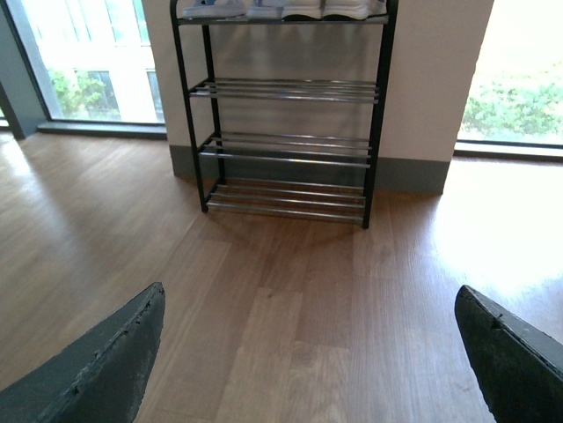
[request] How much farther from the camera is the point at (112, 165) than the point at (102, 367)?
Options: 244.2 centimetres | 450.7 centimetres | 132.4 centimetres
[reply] 132.4 centimetres
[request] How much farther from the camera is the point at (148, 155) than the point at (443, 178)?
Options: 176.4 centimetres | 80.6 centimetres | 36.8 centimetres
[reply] 36.8 centimetres
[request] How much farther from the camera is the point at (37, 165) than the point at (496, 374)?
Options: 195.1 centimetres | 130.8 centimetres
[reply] 130.8 centimetres
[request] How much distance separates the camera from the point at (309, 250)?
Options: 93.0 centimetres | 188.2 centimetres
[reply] 93.0 centimetres
